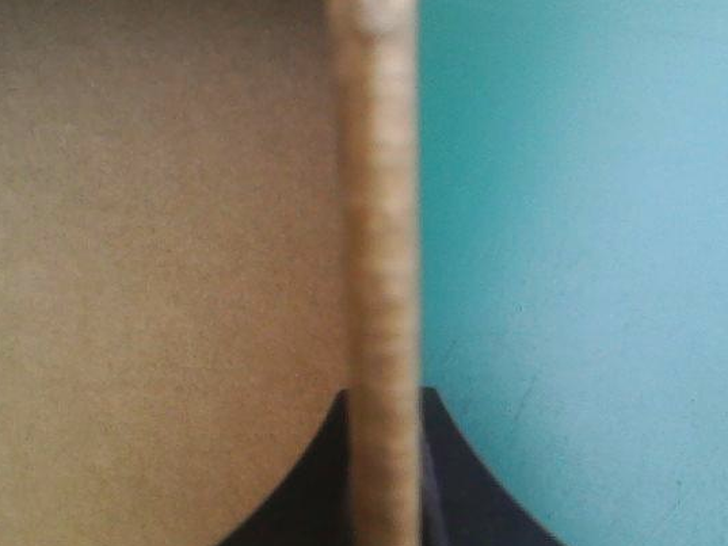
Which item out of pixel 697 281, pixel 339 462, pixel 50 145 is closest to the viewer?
pixel 339 462

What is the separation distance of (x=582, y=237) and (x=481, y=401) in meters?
0.108

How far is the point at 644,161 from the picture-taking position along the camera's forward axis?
38.1 centimetres

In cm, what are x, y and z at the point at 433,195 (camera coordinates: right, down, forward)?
(4.2, -4.7, 40.8)

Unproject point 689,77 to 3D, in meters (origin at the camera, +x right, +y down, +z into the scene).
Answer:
(0.192, -0.116, 0.393)

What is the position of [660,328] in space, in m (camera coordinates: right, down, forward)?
(0.153, 0.029, 0.344)

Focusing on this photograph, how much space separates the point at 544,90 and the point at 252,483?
1.098 ft

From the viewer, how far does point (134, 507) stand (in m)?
0.166

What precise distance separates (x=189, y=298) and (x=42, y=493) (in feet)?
0.202

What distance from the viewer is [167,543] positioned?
0.544ft

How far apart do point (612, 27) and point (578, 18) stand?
0.075 feet

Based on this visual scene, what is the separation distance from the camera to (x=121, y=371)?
16.1 centimetres

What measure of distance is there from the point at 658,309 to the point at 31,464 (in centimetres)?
29.7

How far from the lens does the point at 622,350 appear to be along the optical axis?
1.133 ft

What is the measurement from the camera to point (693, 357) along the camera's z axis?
1.100 feet

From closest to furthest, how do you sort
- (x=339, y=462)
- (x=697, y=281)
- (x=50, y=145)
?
(x=339, y=462), (x=50, y=145), (x=697, y=281)

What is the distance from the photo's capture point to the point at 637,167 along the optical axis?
1.249 feet

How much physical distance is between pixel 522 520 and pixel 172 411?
104 millimetres

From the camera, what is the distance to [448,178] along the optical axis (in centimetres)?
41.1

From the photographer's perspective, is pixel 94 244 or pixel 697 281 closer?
pixel 94 244

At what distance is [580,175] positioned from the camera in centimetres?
38.8

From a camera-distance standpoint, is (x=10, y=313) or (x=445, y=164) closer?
(x=10, y=313)

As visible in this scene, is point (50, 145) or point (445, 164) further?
point (445, 164)
